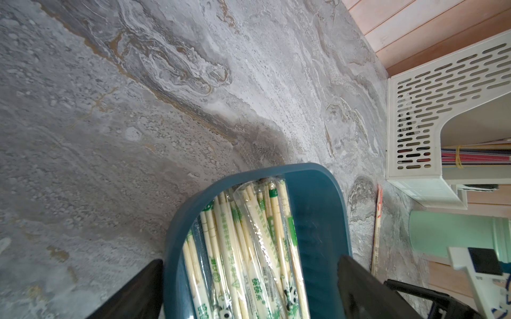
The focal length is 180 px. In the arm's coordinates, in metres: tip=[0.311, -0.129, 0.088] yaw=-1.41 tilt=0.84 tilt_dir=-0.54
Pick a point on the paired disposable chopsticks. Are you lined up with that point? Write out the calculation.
Paired disposable chopsticks: at (242, 249)
Spot straight below the gripper: (210, 241)
Gap right in the picture ≈ 0.026 m
Gap up in the picture ≈ -0.008 m
Picture right, in the arm's axes = (cos(yaw), sin(yaw)) = (cos(-1.41), sin(-1.41)) = (0.160, -0.987)
Picture up, in the arm's axes = (-sin(yaw), cos(yaw)) = (0.987, 0.160)
Move = gap right · picture right + gap up · picture up = 0.026 · (0.160, -0.987) + (-0.008) · (0.987, 0.160) = (-0.004, -0.027) m
Goal = tip + move = (0.311, -0.129) + (-0.004, -0.027) = (0.307, -0.156) m
Distance to move = √((-0.004)² + (-0.027)²) = 0.027 m
Lined up (within 0.02 m)? 0.027 ≥ 0.02, so no
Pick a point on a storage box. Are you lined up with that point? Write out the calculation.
Storage box: at (318, 210)
Spot straight below the gripper: (210, 241)
Gap right in the picture ≈ 0.113 m
Gap up in the picture ≈ 0.016 m
Picture right, in the arm's axes = (cos(yaw), sin(yaw)) = (cos(-1.41), sin(-1.41)) = (0.160, -0.987)
Picture up, in the arm's axes = (-sin(yaw), cos(yaw)) = (0.987, 0.160)
Move = gap right · picture right + gap up · picture up = 0.113 · (0.160, -0.987) + 0.016 · (0.987, 0.160) = (0.034, -0.109) m
Goal = tip + move = (0.311, -0.129) + (0.034, -0.109) = (0.345, -0.238) m
Distance to move = √(0.034² + (-0.109)²) = 0.114 m
Lined up (within 0.02 m)? 0.114 ≥ 0.02, so no
